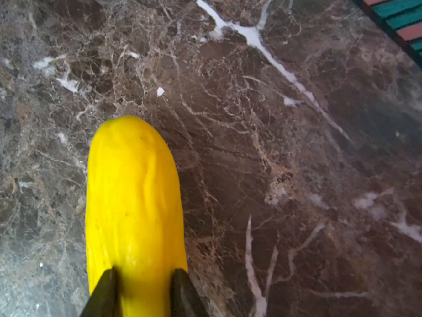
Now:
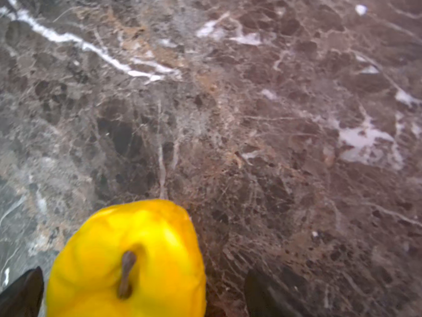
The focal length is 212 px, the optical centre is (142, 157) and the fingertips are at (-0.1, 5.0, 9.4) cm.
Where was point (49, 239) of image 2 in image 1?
out of view
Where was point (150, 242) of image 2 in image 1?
out of view
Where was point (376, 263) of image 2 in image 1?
[72, 301]
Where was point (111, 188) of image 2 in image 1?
out of view
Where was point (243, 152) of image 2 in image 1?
[21, 180]
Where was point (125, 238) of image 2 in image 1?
out of view
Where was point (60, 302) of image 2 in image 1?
out of view
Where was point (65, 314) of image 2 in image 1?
out of view
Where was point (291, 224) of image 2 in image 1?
[28, 252]
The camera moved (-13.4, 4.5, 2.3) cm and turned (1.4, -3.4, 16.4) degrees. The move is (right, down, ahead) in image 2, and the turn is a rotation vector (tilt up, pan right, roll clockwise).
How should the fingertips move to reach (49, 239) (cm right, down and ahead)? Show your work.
Same point in image 1: out of view, so can't triangulate
Depth by eye ~ 14.4 cm
Right of the camera ~ -6.4 cm
Down from the camera ~ 5.2 cm
From the fingertips = (right, down, depth) - fingertips = (-6.4, 5.2, 14.4) - (-0.1, 5.0, 9.4) = (-6.3, 0.2, 5.0) cm
If I closed now, would that point be between the fingertips? no
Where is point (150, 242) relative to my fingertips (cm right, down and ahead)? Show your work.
Same point in image 1: out of view, so can't triangulate
Depth by eye ~ 7.2 cm
Right of the camera ~ 0.3 cm
Down from the camera ~ 2.7 cm
From the fingertips = (right, down, depth) - fingertips = (0.3, 2.7, 7.2) - (-0.1, 5.0, 9.4) = (0.4, -2.3, -2.2) cm
If I closed now, would that point be between the fingertips? no
